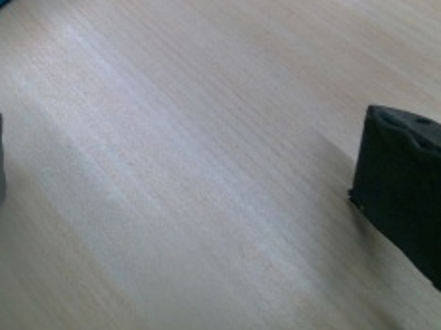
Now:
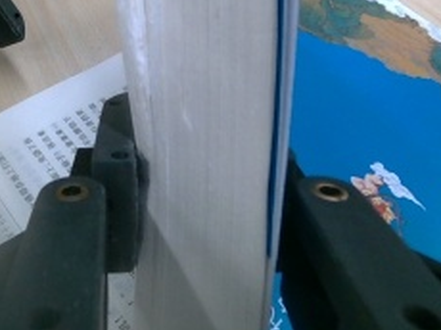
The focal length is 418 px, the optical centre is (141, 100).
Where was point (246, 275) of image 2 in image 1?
out of view
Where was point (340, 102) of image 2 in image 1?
out of view
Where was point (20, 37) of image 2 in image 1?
out of view
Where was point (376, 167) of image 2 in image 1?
out of view
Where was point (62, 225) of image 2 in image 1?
on the gripper
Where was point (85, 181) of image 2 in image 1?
on the gripper
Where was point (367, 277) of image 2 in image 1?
on the gripper
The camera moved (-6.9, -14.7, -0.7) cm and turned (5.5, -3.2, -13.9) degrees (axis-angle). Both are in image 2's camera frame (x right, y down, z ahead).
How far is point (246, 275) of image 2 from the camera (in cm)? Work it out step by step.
Match in image 1: out of view, so can't triangulate
Depth by eye ≈ 7.5 cm
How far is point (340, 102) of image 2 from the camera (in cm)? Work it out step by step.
Match in image 1: out of view, so can't triangulate
Depth by eye ≈ 22.5 cm
